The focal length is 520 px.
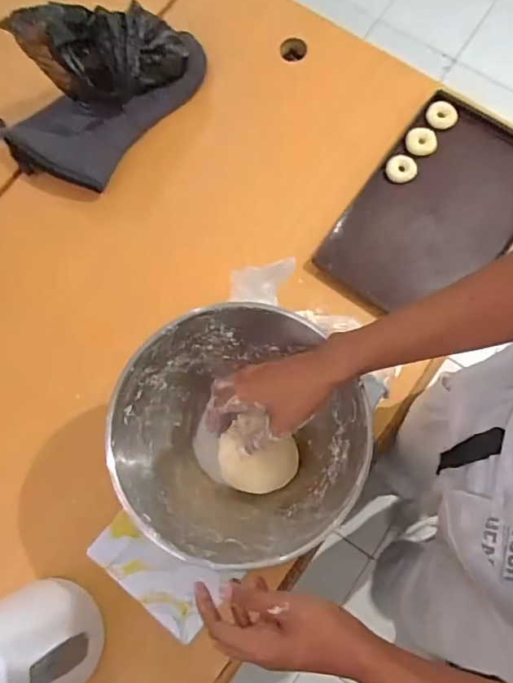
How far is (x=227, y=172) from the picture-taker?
92.3 cm

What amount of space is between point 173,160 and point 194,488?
55.6cm

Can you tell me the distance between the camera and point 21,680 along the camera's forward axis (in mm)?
513

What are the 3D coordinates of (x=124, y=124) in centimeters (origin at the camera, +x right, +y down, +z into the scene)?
(-20.2, -33.2, 83.4)

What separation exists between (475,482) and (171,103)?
729 millimetres

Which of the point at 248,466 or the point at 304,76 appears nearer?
the point at 248,466

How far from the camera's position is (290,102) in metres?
0.919

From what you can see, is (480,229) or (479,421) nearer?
(479,421)

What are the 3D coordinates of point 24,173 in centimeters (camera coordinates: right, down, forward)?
(-37.4, -26.9, 87.3)

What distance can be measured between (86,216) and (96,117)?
0.148 m

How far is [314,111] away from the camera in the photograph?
0.930 m

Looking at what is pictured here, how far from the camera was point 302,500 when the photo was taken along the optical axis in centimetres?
56.7

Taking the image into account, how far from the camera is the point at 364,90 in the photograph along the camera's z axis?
0.923 meters

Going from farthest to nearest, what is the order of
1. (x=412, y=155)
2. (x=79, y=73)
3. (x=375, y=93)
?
(x=375, y=93), (x=412, y=155), (x=79, y=73)

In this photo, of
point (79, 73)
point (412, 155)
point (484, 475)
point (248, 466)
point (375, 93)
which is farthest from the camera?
point (375, 93)

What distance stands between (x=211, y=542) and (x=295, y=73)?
0.765 meters

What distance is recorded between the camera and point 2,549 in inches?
32.57

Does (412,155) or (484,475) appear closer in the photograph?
(484,475)

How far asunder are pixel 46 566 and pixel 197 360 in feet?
1.263

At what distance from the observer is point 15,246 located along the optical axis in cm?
85.3

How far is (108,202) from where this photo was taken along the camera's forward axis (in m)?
0.863

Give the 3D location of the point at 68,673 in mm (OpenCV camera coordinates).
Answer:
(-219, 390, 592)

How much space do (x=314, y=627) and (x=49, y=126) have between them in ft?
2.588
